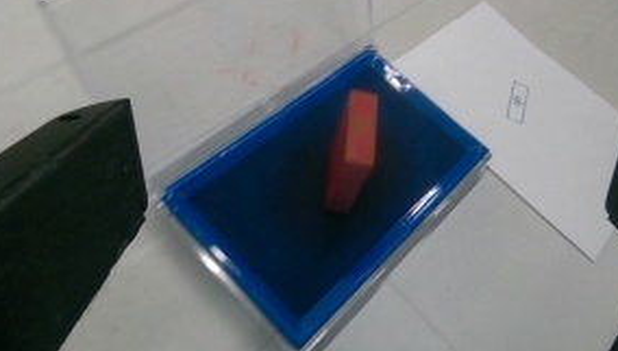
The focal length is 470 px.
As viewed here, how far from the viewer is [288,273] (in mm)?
187

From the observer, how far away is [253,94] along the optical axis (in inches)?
9.33

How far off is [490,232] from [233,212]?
0.402ft

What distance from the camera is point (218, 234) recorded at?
0.626ft

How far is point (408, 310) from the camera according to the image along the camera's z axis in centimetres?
20.1

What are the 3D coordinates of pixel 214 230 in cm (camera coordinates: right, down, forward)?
(-3.7, 2.1, 19.1)

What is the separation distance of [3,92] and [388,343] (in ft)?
0.666

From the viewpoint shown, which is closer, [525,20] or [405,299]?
[405,299]

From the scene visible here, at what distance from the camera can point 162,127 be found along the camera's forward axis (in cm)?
20.9

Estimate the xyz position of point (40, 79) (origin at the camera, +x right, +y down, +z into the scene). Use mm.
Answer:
(-125, -45, 228)

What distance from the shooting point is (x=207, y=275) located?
19.7 centimetres

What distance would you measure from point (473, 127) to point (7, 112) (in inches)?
8.90

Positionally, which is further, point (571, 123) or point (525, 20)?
point (525, 20)

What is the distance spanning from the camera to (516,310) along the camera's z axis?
20.7 centimetres

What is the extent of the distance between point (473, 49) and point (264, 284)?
193 mm

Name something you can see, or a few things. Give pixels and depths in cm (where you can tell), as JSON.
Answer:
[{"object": "block", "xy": [353, 151], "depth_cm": 16.8}, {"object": "clear lid", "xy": [209, 20]}, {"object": "tray", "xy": [209, 216], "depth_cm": 19.4}]

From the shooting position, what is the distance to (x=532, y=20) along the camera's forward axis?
30.3cm

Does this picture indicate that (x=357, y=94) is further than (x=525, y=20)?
No
